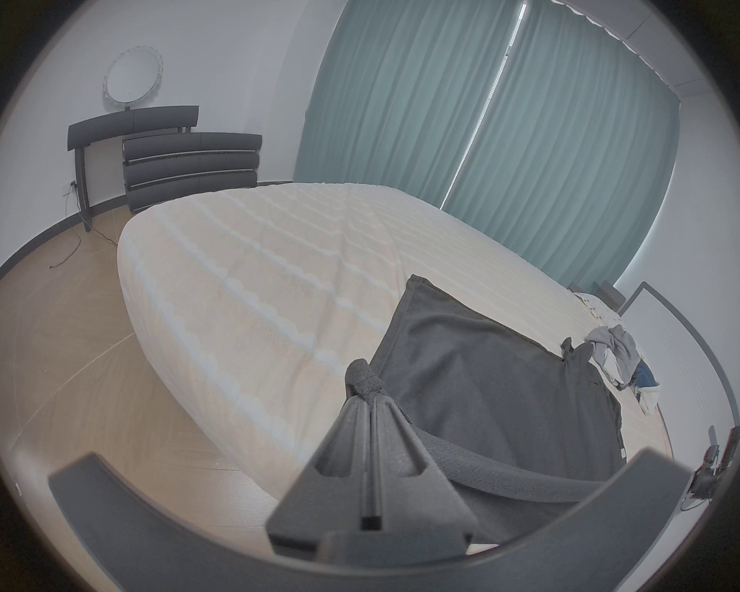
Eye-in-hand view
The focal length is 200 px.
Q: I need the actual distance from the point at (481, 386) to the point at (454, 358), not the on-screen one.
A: It's about 1.8 in.
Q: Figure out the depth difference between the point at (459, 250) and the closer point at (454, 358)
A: It's 14.5 in deeper.
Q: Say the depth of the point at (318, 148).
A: The point at (318, 148) sits about 69.4 in away.
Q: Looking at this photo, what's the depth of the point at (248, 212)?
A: The camera is 13.6 in from the point at (248, 212).
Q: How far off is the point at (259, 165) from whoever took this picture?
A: Its depth is about 64.5 in.
